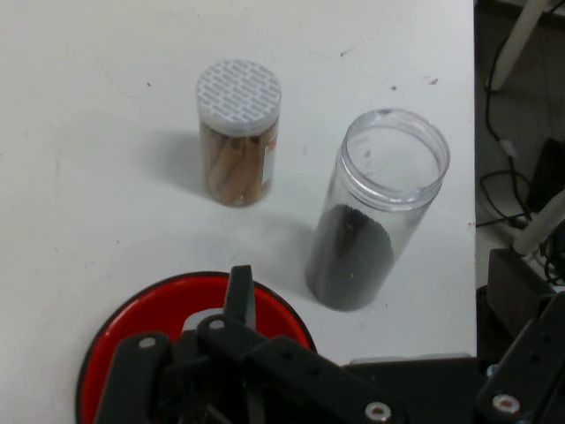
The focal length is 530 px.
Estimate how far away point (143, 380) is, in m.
0.11
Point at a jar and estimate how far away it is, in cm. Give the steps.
Pixel: (393, 155)
Endpoints: (329, 191), (414, 229)
Span in the image = √((414 - 329)² + (229 - 191)²) = 93 px
Real span ≈ 5.8 cm
Depth = focal length × real span / span in the image = 530 × 5.8 / 93 = 33.1 cm
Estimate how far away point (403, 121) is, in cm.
31.4
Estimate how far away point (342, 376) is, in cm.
10.3
